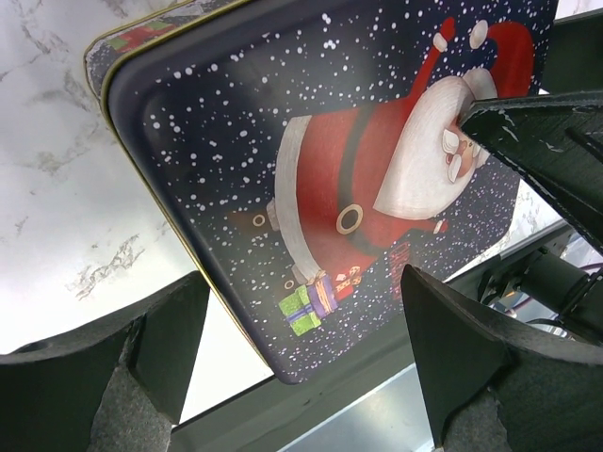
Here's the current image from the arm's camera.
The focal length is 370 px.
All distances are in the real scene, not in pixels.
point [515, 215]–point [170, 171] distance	40.6 cm
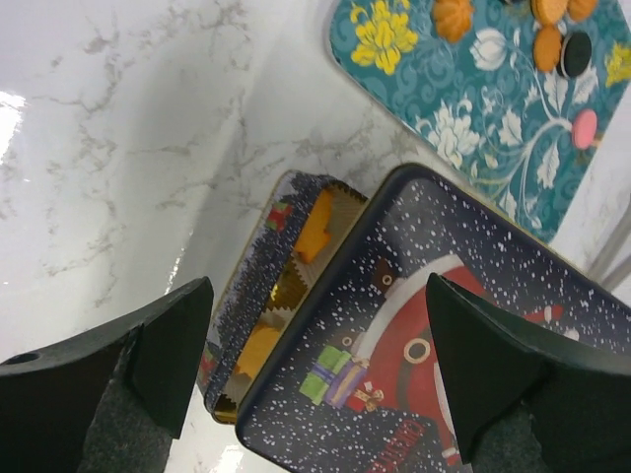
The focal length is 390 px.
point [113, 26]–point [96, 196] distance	9.3 cm
